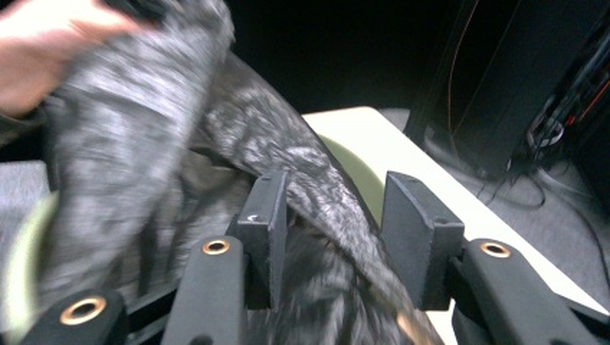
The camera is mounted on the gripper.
the surface at (432, 276) range from camera:
7.5 cm
range to the surface at (48, 72):
27.7 cm
est. distance the surface at (547, 236) to the surface at (589, 259):
16.8 cm
larger camera distance the surface at (17, 262) or the surface at (589, 259):
the surface at (589, 259)
nearer to lens (the surface at (551, 258) / the surface at (48, 220)):
the surface at (48, 220)
camera depth of the surface at (547, 236):
147.1 cm
Euclidean the surface at (48, 220)–the surface at (17, 262):
2.6 cm
